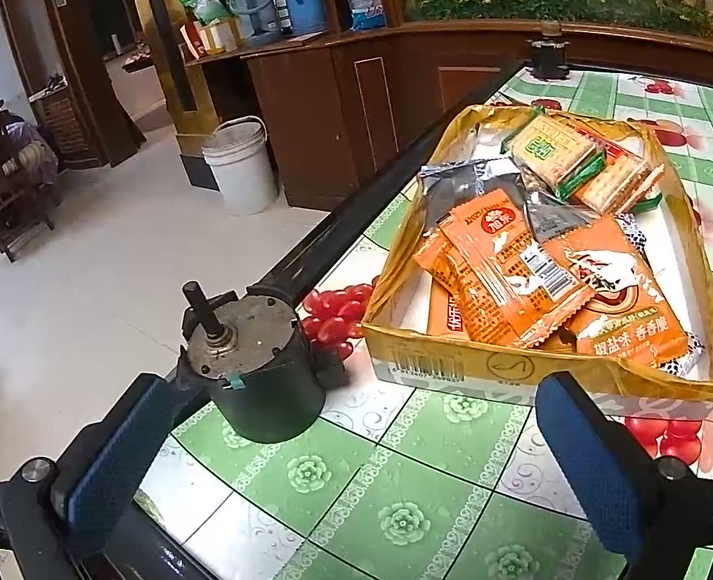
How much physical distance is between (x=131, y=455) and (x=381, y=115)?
1.592m

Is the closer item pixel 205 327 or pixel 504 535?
pixel 504 535

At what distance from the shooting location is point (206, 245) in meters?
1.855

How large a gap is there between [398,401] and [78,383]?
5.104ft

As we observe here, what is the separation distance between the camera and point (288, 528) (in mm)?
174

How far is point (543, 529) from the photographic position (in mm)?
151

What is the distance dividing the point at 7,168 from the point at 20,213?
41.5cm

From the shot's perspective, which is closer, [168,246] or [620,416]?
[620,416]

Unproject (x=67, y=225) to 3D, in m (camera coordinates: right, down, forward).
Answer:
(-1.928, -0.388, 2.411)

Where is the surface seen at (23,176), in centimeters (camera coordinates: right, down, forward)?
(-225.4, -70.8, 221.8)

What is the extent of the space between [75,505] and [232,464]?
0.156 metres

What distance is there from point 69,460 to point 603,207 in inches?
12.22

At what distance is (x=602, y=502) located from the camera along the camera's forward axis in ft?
0.223

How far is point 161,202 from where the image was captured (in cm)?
231.8

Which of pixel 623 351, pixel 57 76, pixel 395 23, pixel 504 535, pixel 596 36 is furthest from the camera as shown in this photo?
pixel 57 76

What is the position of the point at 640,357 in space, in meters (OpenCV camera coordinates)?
(0.136, 0.035, 0.175)

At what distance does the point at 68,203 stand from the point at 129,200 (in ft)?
2.542

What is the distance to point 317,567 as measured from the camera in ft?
0.518

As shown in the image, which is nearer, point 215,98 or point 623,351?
point 623,351

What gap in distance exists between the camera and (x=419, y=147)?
426mm

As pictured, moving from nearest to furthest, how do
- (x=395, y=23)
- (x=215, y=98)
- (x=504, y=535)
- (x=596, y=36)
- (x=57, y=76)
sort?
(x=504, y=535)
(x=596, y=36)
(x=395, y=23)
(x=215, y=98)
(x=57, y=76)

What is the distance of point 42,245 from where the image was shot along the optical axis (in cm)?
228.8

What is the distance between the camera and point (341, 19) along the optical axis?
4.504 ft
